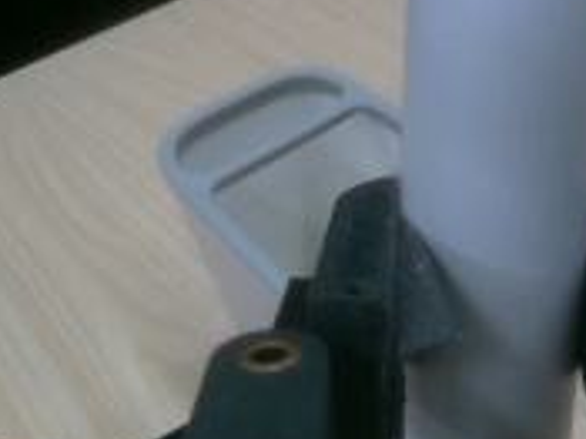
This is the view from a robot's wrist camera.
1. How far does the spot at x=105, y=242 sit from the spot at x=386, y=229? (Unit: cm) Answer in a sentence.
A straight line from the spot at x=386, y=229 to the spot at x=105, y=242 would be 32.6 cm long.
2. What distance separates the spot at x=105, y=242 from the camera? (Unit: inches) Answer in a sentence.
The spot at x=105, y=242 appears at a camera distance of 15.6 in.
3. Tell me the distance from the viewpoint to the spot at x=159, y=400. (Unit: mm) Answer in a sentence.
The range from the camera to the spot at x=159, y=400 is 324 mm.
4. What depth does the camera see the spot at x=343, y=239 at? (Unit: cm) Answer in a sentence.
Relative to the camera, the spot at x=343, y=239 sits at a depth of 8.5 cm.
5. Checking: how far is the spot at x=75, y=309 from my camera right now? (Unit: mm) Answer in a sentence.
Measured from the camera, the spot at x=75, y=309 is 367 mm away.
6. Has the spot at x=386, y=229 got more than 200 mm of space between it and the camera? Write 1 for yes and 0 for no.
0
